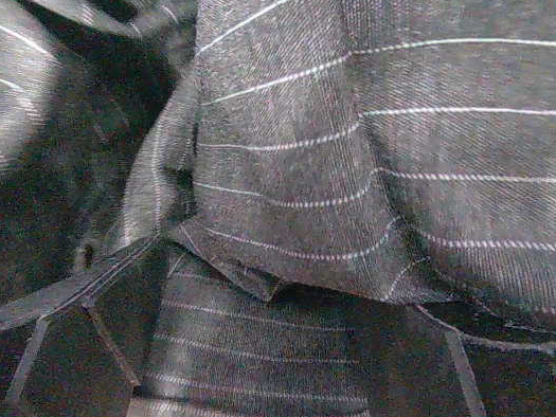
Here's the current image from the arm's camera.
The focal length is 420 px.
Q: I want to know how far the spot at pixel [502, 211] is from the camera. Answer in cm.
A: Approximately 7.4 centimetres.
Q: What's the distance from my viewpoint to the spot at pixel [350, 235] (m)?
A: Its depth is about 0.084 metres.
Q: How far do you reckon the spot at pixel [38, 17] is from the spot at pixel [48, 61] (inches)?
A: About 0.4 inches apart.
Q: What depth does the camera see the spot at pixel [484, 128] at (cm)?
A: 7.2 centimetres from the camera.
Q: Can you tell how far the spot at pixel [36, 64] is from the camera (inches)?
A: Roughly 3.9 inches.
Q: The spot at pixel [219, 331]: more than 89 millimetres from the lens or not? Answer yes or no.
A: yes
